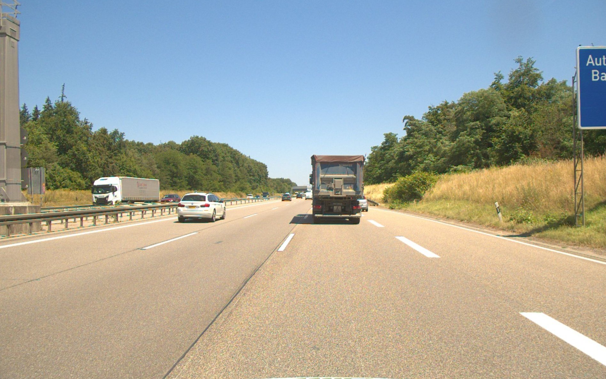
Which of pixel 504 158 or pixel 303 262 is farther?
pixel 504 158

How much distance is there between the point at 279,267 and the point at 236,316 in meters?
4.40

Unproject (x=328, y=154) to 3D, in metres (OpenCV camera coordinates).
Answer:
(1.35, -1.81, 27.72)

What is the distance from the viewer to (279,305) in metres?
7.17

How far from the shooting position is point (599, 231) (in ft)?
51.8

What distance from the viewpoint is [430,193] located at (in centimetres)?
4628

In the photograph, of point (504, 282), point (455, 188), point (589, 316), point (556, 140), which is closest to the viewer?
point (589, 316)

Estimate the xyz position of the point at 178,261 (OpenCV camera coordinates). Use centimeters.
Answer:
(-284, 156, 1175)

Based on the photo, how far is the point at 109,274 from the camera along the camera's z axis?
9.91m

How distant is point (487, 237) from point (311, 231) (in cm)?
681

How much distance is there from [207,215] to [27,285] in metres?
16.8

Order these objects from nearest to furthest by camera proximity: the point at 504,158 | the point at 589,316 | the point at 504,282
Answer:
the point at 589,316 < the point at 504,282 < the point at 504,158

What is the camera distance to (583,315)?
6667 mm

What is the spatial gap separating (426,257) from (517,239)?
20.7ft

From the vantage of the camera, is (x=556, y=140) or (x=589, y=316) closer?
(x=589, y=316)

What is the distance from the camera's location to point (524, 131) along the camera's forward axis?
47.8 meters

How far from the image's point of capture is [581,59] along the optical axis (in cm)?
1776

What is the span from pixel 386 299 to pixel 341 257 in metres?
4.93

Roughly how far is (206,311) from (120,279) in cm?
328

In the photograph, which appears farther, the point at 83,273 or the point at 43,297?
the point at 83,273

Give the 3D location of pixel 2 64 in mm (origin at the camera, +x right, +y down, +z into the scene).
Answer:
(-10922, -4339, 18803)

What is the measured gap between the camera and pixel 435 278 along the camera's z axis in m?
9.48

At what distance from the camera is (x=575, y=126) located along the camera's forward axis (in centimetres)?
1814
